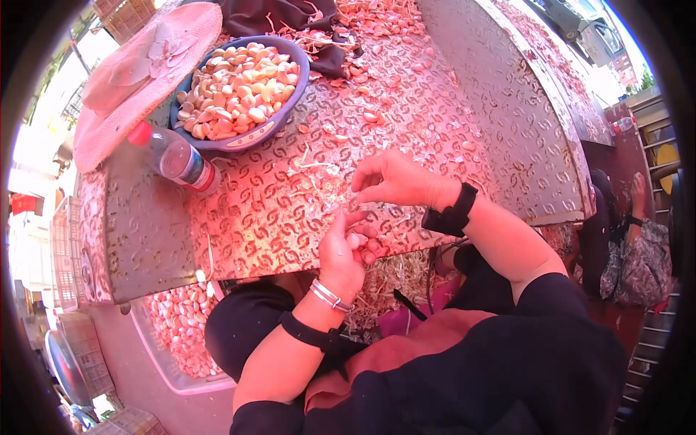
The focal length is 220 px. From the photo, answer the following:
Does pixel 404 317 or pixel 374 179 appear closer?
pixel 374 179

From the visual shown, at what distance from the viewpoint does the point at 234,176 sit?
384mm

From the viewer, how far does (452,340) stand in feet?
0.831

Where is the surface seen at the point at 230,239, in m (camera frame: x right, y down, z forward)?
(-0.215, 0.025, 0.373)

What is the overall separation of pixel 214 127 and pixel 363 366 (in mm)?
425

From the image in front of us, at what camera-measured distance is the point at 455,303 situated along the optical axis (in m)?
0.453

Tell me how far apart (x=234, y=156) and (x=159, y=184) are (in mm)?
160

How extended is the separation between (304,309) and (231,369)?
0.159m

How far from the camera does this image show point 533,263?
0.209 metres

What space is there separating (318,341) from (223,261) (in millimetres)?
237

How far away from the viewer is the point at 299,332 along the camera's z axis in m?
0.245

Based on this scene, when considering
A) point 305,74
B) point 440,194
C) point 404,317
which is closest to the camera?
point 440,194

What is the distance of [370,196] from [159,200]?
340mm

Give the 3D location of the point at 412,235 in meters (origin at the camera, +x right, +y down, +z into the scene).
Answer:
(0.119, 0.018, 0.394)

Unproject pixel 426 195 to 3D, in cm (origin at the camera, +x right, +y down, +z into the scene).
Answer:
(9.8, -3.8, 26.2)

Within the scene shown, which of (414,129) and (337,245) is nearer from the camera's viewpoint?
(337,245)

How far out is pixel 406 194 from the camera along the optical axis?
26.5 centimetres

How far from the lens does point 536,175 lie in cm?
29.5

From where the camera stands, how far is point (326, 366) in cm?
32.9

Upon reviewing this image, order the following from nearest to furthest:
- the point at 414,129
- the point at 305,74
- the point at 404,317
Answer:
the point at 305,74 < the point at 414,129 < the point at 404,317

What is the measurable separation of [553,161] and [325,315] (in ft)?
1.450

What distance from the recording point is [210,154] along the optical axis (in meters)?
0.380

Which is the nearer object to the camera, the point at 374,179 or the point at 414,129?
the point at 374,179
